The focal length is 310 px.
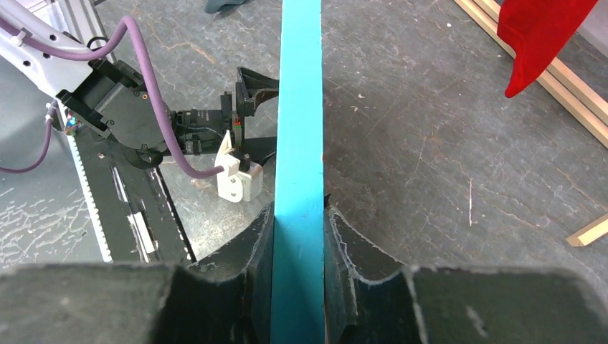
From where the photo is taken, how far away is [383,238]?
1.436 feet

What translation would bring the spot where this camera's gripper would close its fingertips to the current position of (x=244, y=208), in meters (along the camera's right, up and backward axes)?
(-0.088, -0.037, -0.329)

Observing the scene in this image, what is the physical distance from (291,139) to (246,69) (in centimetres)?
30.8

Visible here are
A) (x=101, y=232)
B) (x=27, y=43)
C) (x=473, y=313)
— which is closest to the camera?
(x=473, y=313)

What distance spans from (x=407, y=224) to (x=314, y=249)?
1.160ft

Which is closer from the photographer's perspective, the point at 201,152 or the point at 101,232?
the point at 201,152

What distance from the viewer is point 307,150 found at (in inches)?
5.24

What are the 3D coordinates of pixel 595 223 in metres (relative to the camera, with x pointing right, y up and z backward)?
(0.377, -0.065, -0.396)

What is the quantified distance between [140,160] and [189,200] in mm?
174

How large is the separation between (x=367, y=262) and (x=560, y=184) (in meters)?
0.49

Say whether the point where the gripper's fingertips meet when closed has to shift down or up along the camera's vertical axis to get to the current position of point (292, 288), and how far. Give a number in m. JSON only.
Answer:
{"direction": "down", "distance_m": 0.026}

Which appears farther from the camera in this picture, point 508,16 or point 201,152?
point 508,16

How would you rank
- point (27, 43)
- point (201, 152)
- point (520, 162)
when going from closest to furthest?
point (27, 43)
point (201, 152)
point (520, 162)

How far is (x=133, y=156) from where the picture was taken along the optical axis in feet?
1.08

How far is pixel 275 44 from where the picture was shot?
565 mm

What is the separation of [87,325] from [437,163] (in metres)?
0.48

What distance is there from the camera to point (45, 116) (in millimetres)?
581

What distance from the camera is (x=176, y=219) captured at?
48.7 centimetres

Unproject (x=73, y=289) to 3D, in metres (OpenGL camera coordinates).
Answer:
(-0.024, -0.012, -0.032)

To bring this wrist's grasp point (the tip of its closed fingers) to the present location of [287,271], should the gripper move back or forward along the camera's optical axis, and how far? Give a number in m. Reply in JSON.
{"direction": "back", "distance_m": 0.033}

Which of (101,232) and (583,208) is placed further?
(101,232)

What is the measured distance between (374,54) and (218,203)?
0.36 meters

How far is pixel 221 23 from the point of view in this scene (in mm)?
597

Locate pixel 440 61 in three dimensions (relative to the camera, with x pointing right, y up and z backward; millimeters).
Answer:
(228, 184, -509)

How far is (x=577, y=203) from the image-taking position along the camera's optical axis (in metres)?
0.42

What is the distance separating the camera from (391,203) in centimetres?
45.1

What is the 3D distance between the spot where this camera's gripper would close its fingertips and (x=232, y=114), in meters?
0.23
